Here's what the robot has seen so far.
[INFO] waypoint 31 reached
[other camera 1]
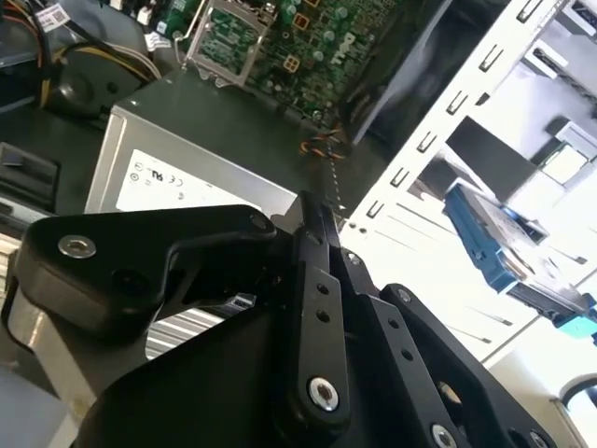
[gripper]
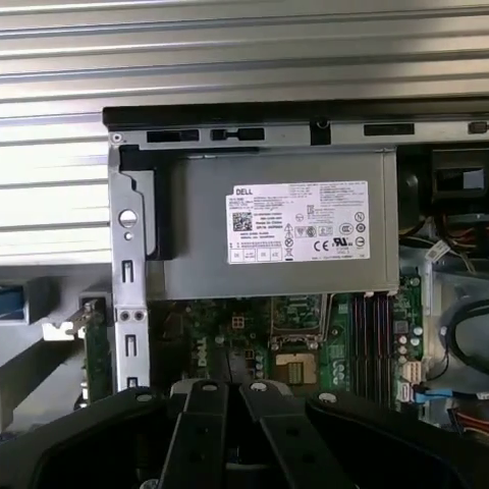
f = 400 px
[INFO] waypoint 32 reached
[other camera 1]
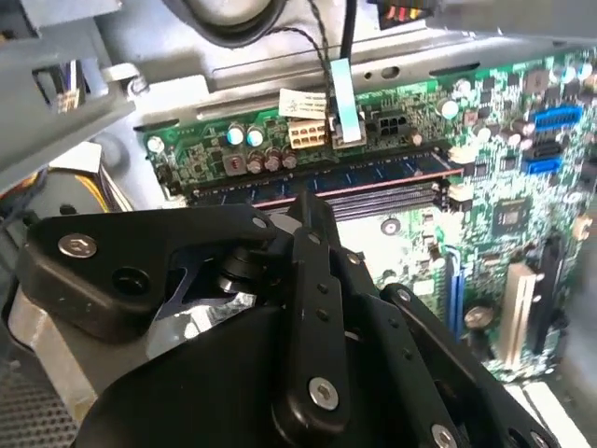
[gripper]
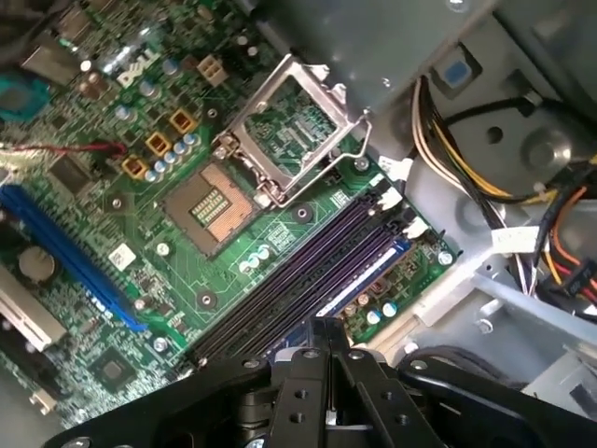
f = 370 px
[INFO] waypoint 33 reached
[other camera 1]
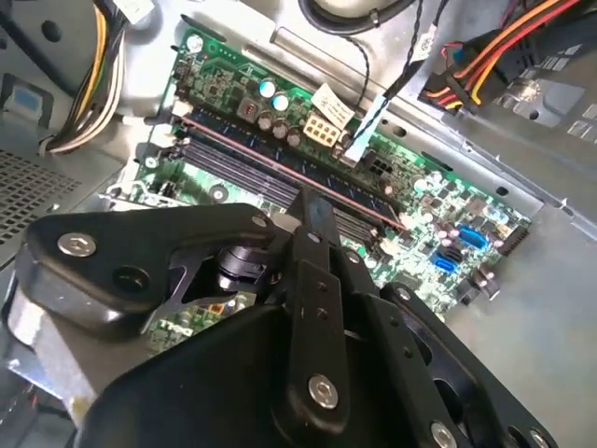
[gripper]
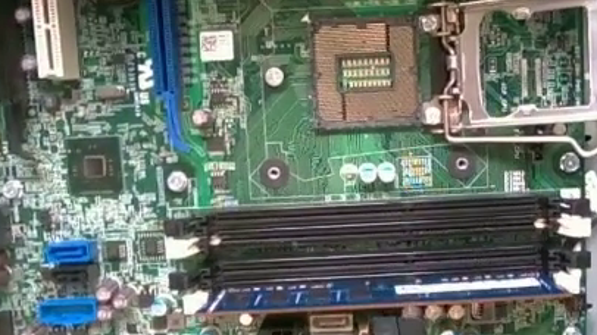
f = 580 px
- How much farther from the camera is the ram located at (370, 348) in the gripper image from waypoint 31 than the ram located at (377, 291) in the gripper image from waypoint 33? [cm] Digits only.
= 14.3
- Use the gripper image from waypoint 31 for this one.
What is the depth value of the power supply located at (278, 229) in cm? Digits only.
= 22.0
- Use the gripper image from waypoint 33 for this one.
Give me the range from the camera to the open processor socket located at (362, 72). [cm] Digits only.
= 22.7
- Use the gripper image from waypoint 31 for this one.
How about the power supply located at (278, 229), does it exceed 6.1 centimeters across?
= Yes.
